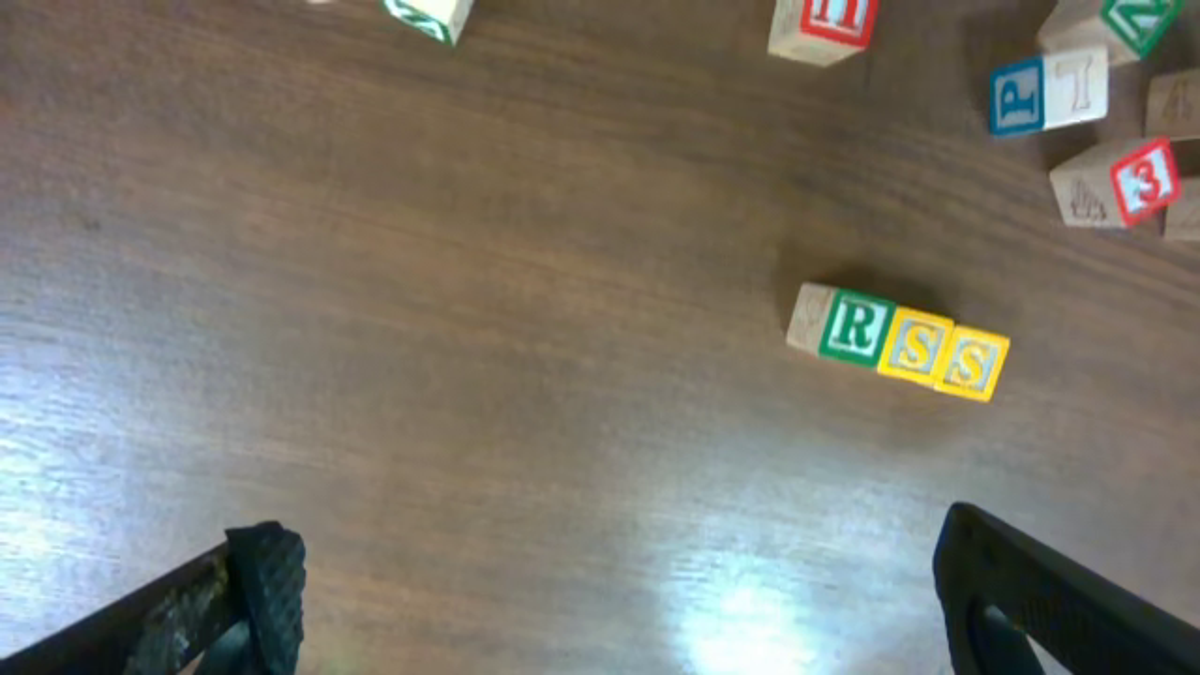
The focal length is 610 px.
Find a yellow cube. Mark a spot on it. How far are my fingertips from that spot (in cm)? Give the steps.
Where the fingertips would meet: pixel (593, 554), depth ≈ 9.5 cm
Yellow cube: pixel (914, 357), depth ≈ 26.7 cm
Ahead = object depth − fingertip depth = 26.7 − 9.5 = 17.2 cm
Right of the fingertips ≈ 13.9 cm
Down from the fingertips ≈ -2.6 cm
Total distance = √(ahead² + right² + down²) = √(17.2² + 13.9² + (-2.6)²) = 22.3 cm
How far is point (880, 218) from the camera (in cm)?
28.6
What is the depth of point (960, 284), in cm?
29.8
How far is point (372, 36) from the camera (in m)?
0.24
